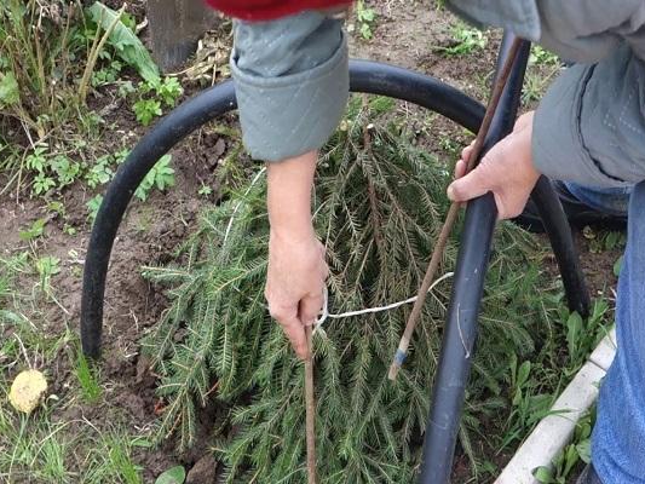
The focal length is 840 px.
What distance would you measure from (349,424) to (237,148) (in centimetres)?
74

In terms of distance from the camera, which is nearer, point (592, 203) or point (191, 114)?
point (191, 114)

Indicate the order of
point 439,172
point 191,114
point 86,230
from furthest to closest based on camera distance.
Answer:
point 86,230, point 439,172, point 191,114

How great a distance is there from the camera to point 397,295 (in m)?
1.68

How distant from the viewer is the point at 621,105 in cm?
113

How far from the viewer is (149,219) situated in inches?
86.2

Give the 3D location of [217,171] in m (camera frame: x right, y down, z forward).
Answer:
(-0.28, -0.19, 2.26)

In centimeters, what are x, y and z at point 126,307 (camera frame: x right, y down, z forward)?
(-48, 16, 205)

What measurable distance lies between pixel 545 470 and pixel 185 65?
153 cm

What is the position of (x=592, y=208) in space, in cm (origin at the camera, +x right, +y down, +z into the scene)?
(72, -9, 223)

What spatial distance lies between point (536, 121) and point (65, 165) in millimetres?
1459

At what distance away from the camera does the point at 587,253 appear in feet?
7.45

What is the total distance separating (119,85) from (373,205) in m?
1.14

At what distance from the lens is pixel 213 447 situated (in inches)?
72.5

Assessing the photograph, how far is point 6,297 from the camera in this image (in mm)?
2068

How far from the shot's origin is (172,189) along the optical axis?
7.35 feet

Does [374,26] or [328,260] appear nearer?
[328,260]

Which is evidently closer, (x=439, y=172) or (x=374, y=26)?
(x=439, y=172)

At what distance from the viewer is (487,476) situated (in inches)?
72.2

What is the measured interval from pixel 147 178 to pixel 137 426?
0.67 meters

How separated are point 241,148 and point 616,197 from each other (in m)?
0.98

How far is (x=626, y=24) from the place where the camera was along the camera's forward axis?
0.92 m

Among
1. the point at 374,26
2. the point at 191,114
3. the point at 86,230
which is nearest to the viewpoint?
the point at 191,114
